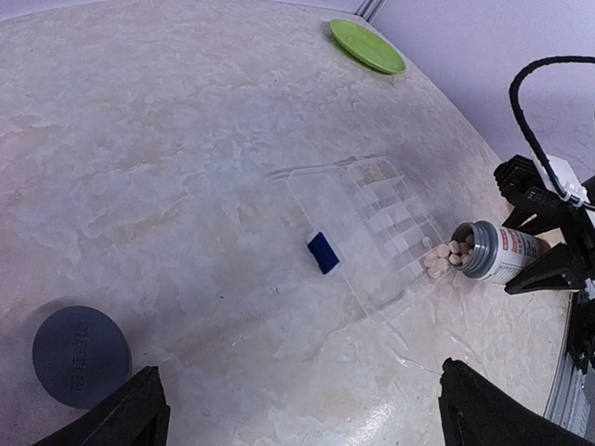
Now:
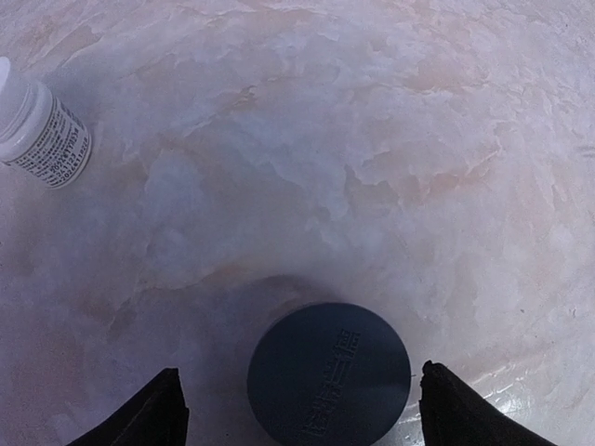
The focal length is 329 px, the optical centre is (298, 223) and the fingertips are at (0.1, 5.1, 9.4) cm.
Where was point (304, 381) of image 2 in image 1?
[63, 357]
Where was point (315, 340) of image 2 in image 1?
[64, 330]
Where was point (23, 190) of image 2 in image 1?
out of view
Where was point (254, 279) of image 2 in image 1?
[33, 309]
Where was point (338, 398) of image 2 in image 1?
[85, 364]
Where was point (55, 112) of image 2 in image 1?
out of view
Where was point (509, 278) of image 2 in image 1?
[204, 277]
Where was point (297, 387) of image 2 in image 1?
[60, 362]
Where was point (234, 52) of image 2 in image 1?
[10, 165]
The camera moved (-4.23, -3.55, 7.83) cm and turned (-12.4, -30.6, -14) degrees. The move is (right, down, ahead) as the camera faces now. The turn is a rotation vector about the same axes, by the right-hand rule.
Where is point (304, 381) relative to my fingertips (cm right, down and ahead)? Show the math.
Match in image 1: (63, 357)
Lens distortion: significant, but it mostly cancels in the depth
Corrected for the turn = (63, 357) rotated by (12.4, 30.6, 14) degrees = (262, 234)
Shift in y = 234 - 381 = -147 px
Pixels from centre = 234 - 223 = 11 px
Depth = (focal length · move down - pixels from centre · move ahead) / shift = (329 · (-3.55) - 11 · 7.83) / (-147) = (-1167.95 - 86.13) / (-147) = -1254.08 / (-147) = 8.5 cm
Right of the camera ≈ 0.2 cm
Down from the camera ≈ 4.5 cm
Offset = (right, down, depth) - fingertips = (0.2, 4.5, 8.5) - (0.1, 5.1, 9.4) = (0.1, -0.6, -0.9) cm
Would the fingertips close on that exact spot? yes
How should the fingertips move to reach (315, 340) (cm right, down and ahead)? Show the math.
Match in image 1: (64, 330)
Lens distortion: significant, but it mostly cancels in the depth
Corrected for the turn = (64, 330) rotated by (12.4, 30.6, 14) degrees = (266, 214)
Shift in y = 214 - 340 = -126 px
Pixels from centre = 214 - 223 = -9 px
Depth = (focal length · move down - pixels from centre · move ahead) / shift = (329 · (-3.55) - (-9) · 7.83) / (-126) = (-1167.95 - (-70.47)) / (-126) = -1097.48 / (-126) = 8.7 cm
Right of the camera = (x - centre x) · depth / focal length = (315 - 298) · 8.7 / 329 = 0.4 cm
Down from the camera = (y - centre y) · depth / focal length = (340 - 223) · 8.7 / 329 = 3.1 cm
Offset = (right, down, depth) - fingertips = (0.4, 3.1, 8.7) - (0.1, 5.1, 9.4) = (0.3, -2.0, -0.7) cm
Would the fingertips close on that exact spot? no
